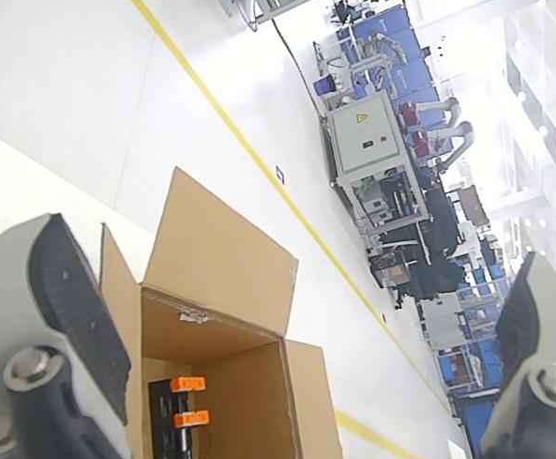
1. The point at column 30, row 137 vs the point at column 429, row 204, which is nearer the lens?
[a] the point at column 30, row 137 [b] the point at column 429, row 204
[a] the point at column 30, row 137
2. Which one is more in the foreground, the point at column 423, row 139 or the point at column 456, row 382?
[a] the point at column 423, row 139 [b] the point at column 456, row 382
[a] the point at column 423, row 139
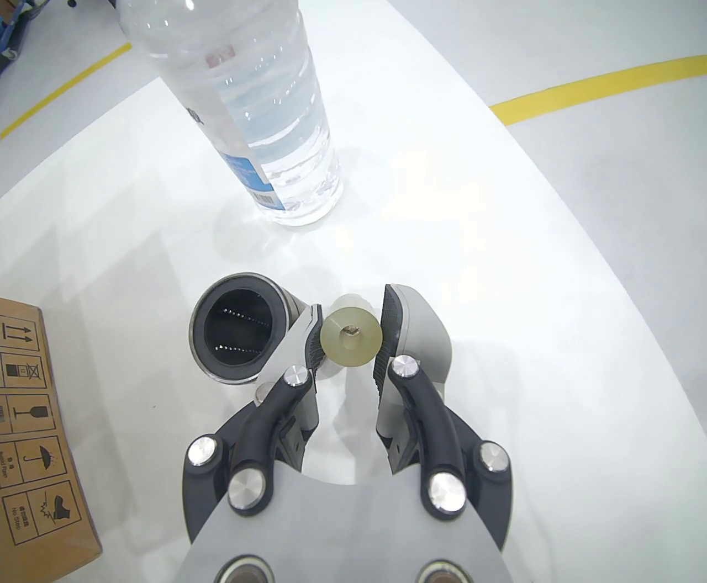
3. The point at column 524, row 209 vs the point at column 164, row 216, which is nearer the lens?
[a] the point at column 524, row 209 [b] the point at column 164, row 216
[a] the point at column 524, row 209
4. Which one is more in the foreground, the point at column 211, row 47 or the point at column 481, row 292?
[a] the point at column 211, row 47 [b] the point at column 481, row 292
[a] the point at column 211, row 47
